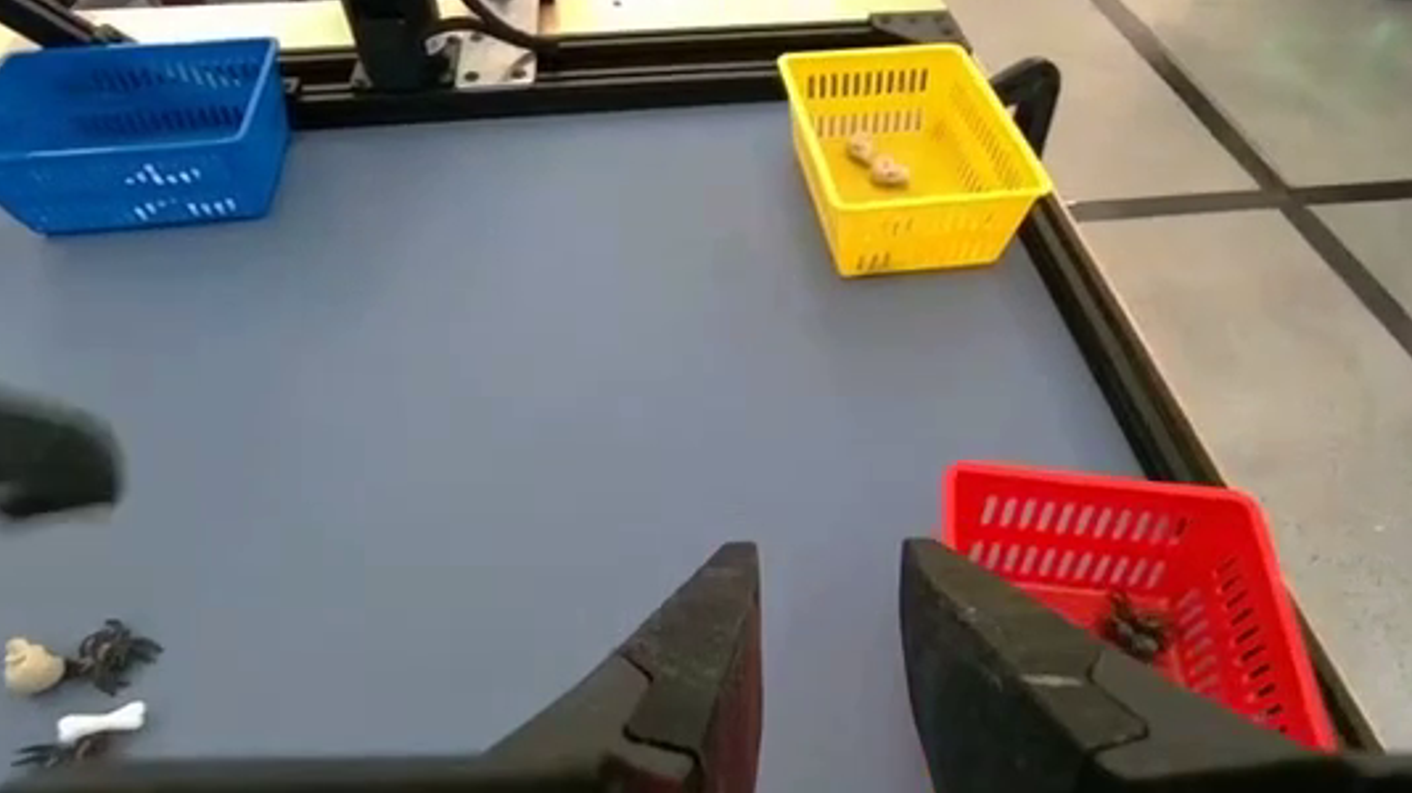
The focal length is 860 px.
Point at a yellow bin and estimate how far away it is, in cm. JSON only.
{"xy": [900, 93], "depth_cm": 53.2}
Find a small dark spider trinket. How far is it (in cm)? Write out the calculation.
Position in the image: (1135, 630)
Opposite edges: (1110, 617), (1167, 645)
Apparent size = √((1167 - 1110)² + (645 - 617)²) = 64 px
Real size ≈ 2.3 cm
Distance = focal length · real size / apparent size = 860 · 2.3 / 64 = 30.9 cm
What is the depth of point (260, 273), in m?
0.467
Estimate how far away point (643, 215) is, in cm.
50.3
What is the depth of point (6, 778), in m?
0.294
